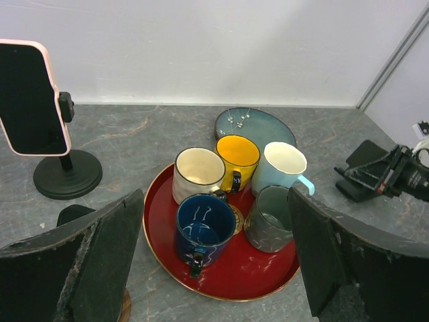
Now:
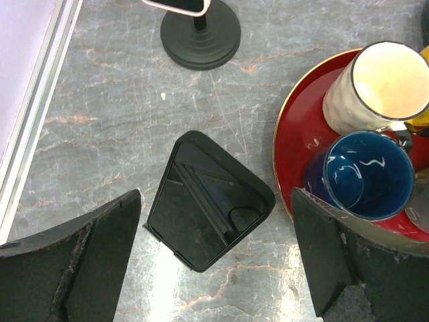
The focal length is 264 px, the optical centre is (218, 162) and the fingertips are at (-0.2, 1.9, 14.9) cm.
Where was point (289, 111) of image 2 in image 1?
[152, 207]
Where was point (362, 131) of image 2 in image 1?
[192, 196]
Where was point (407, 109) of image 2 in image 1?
[216, 177]
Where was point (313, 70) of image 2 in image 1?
[158, 176]
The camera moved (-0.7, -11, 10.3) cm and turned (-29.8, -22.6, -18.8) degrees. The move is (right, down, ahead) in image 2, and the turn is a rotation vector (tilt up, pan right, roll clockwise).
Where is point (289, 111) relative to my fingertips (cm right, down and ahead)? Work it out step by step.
Same point in image 1: (152, 207)
Lens distortion: small
Corrected for the turn = (152, 207) rotated by (29.8, 22.6, 18.8) degrees = (270, 59)
Shift in y = 59 - 111 = -52 px
Pixels from centre = 59 - 162 = -103 px
Depth = (focal length * move down - pixels from centre * move ahead) / shift = (264 * (-11) - (-103) * 10.3) / (-52) = (-2904 - (-1060.9)) / (-52) = -1843.1 / (-52) = 35.4 cm
Right of the camera ≈ 9.7 cm
Down from the camera ≈ -6.8 cm
From the fingertips = (right, down, depth) - fingertips = (9.7, -6.8, 35.4) - (-0.2, 1.9, 14.9) = (9.9, -8.7, 20.5) cm
Is that point where the fingertips would close? no
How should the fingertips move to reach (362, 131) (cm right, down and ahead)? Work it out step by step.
Same point in image 1: (192, 196)
Lens distortion: small
Corrected for the turn = (192, 196) rotated by (29.8, 22.6, 18.8) degrees = (316, 59)
Shift in y = 59 - 131 = -72 px
Pixels from centre = 59 - 162 = -103 px
Depth = (focal length * move down - pixels from centre * move ahead) / shift = (264 * (-11) - (-103) * 10.3) / (-72) = (-2904 - (-1060.9)) / (-72) = -1843.1 / (-72) = 25.6 cm
Right of the camera ≈ 14.2 cm
Down from the camera ≈ -3.1 cm
From the fingertips = (right, down, depth) - fingertips = (14.2, -3.1, 25.6) - (-0.2, 1.9, 14.9) = (14.4, -5.0, 10.7) cm
Is that point where the fingertips would close? no
